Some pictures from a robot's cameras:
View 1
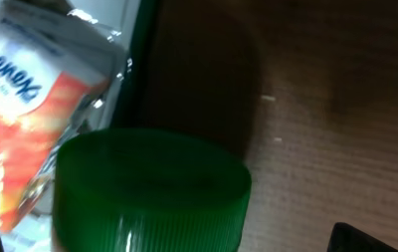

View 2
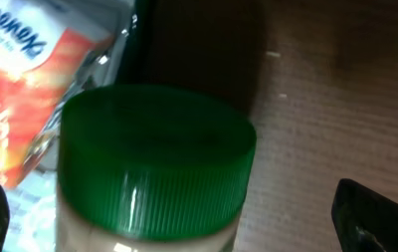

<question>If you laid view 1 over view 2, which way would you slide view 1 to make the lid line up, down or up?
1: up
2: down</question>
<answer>1</answer>
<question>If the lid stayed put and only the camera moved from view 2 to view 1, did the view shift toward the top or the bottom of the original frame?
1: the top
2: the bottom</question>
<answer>1</answer>
